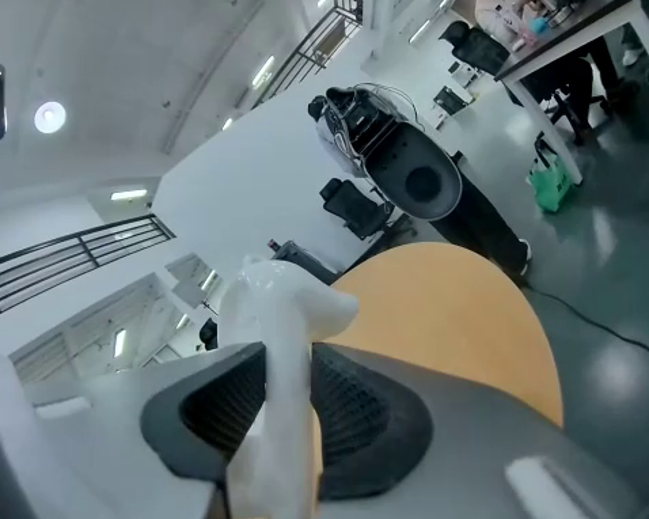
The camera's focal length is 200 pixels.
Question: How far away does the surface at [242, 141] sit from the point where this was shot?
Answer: I'd say 7.2 feet.

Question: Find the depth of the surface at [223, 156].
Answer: The depth is 7.5 feet.

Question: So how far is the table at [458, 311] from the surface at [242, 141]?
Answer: Roughly 9.0 feet.

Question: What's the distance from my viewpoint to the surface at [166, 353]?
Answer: Its depth is about 18.9 feet.

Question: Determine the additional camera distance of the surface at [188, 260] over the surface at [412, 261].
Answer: Depth difference is 8.1 feet.

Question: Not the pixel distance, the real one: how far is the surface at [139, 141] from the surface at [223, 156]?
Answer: About 10.9 feet.

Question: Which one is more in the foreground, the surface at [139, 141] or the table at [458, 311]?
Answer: The table at [458, 311] is closest.

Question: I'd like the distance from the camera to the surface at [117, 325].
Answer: Depth: 7.8 feet.

